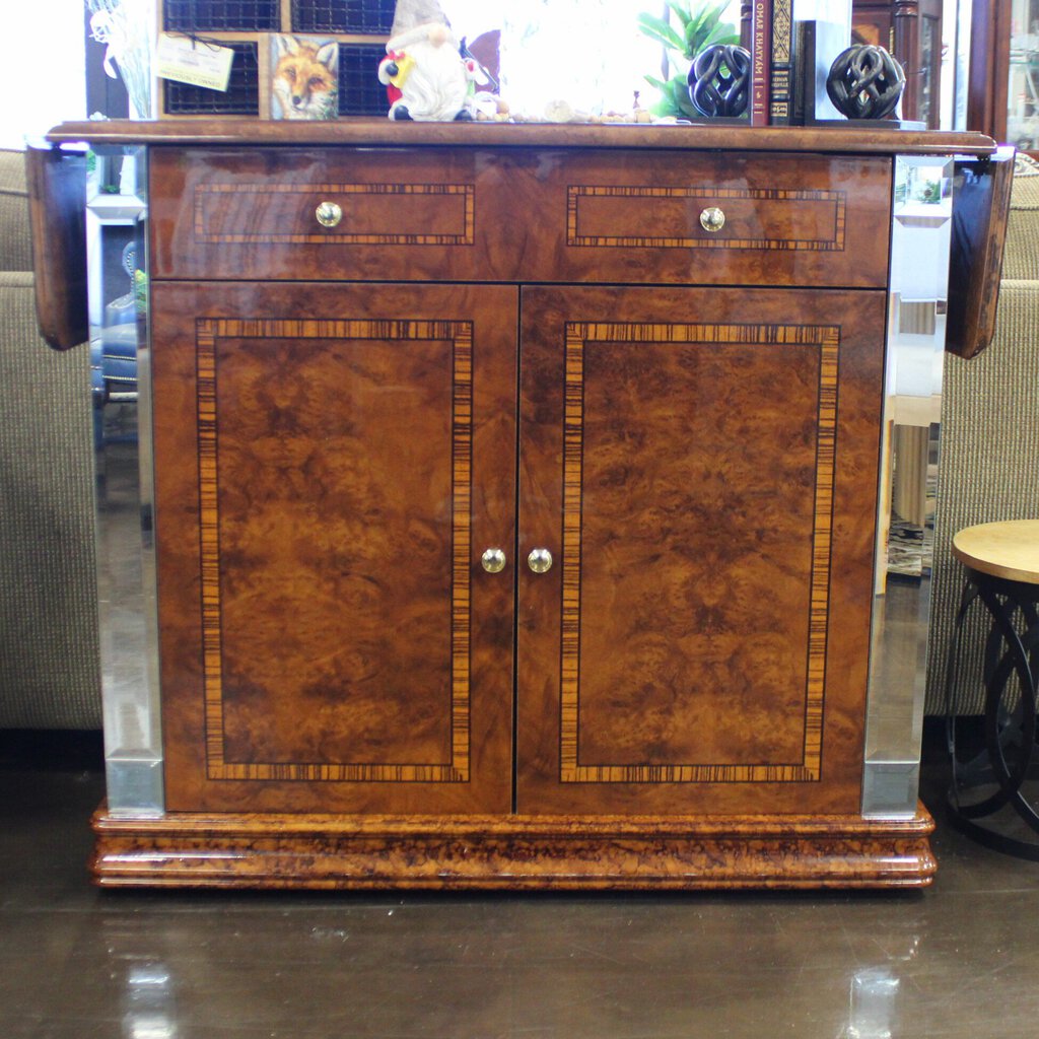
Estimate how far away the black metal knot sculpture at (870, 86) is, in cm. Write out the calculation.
Opposite edges: (825, 81), (905, 81)
Actual size: about 9.8 cm
Size in the image = 905 - 825 = 80 px
Focal length: about 1170 px
Depth = focal length * actual size / size in the image = 1170 * 9.8 / 80 = 143.3 cm
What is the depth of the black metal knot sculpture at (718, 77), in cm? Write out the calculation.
Opposite edges: (718, 44), (718, 119)
Actual size: about 9.9 cm
Size in the image = 119 - 44 = 75 px
Depth = focal length * actual size / size in the image = 1170 * 9.9 / 75 = 154.4 cm
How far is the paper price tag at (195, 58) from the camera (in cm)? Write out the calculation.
Opposite edges: (156, 54), (231, 70)
Actual size: about 9.7 cm
Size in the image = sqrt((231 - 156)^2 + (70 - 54)^2) = 77 px
Depth = focal length * actual size / size in the image = 1170 * 9.7 / 77 = 147.4 cm
